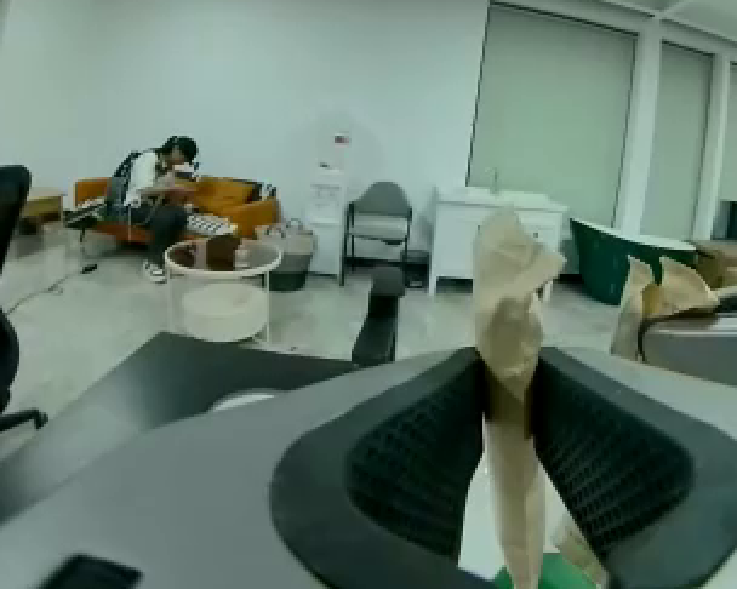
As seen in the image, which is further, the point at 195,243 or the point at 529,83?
the point at 529,83

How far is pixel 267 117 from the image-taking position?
3.32 meters

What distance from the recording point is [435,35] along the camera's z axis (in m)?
2.78

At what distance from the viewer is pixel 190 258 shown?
2265mm

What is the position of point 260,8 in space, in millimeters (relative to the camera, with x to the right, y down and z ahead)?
(-1249, -2573, 2968)

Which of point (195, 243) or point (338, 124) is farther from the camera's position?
point (338, 124)

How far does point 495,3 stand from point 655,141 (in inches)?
89.89

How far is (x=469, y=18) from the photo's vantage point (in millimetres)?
2668

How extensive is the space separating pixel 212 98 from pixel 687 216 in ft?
17.22

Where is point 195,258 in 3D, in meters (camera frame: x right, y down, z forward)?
(-1.015, -0.169, 2.244)

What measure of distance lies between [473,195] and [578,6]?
2237 mm

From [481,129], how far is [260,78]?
2176 mm

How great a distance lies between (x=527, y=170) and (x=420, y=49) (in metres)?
1.57

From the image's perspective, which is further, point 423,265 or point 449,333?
point 423,265

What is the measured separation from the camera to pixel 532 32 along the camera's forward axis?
2.64 meters

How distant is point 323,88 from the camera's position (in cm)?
313.8

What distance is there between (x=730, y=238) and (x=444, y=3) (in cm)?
462.0

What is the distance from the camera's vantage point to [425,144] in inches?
124.33

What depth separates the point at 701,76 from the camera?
239.0 cm

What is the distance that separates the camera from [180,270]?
2036mm

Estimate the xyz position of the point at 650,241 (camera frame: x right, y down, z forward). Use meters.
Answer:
(2.490, -0.340, 2.656)
